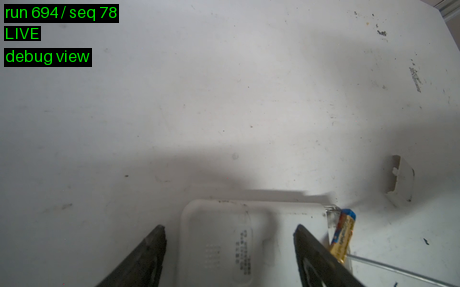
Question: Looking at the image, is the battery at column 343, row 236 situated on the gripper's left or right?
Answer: right

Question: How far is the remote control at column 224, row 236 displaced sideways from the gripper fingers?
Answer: left by 0.2 cm

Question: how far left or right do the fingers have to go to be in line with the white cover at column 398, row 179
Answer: right by 18.1 cm

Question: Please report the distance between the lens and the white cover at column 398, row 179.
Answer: 17.0 cm

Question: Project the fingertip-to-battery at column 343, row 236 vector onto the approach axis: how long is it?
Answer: 1.5 cm

